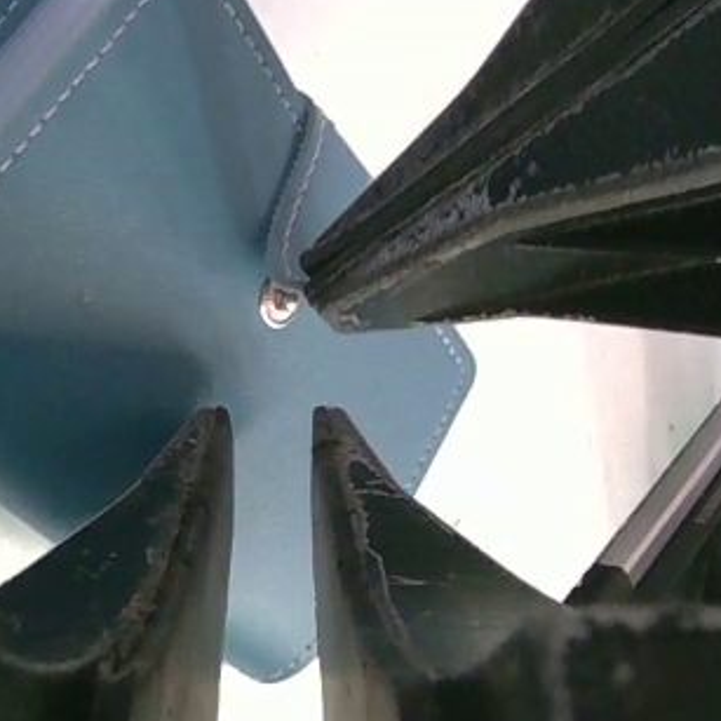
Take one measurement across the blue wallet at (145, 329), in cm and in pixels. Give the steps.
True size ≈ 7.4 cm
Edges: (11, 511), (312, 105)
Apparent size = sqrt((312 - 11)^2 + (511 - 105)^2) = 505 px
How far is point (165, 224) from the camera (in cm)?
13.9
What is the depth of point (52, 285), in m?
0.13
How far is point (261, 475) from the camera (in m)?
0.16
